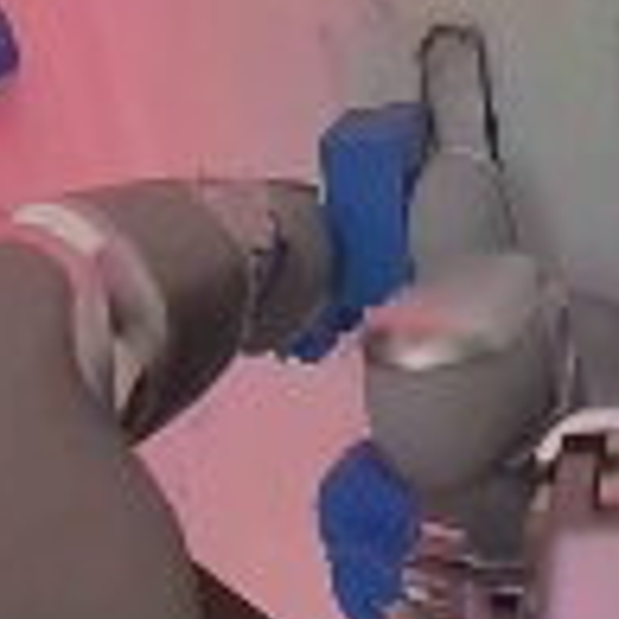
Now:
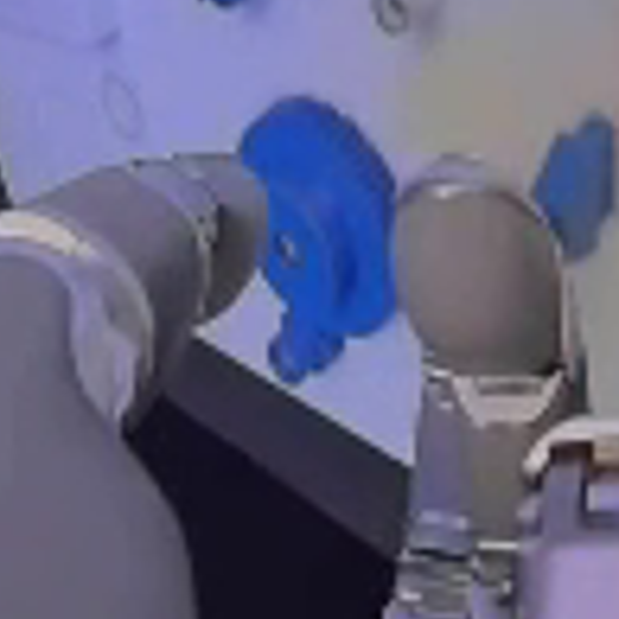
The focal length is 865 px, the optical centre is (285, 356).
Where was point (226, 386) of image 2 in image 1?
out of view
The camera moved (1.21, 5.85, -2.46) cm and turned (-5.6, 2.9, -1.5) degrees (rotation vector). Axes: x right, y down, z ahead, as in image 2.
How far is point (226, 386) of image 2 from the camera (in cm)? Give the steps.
In image 1: out of view, so can't triangulate
Depth by eye: about 39.8 cm
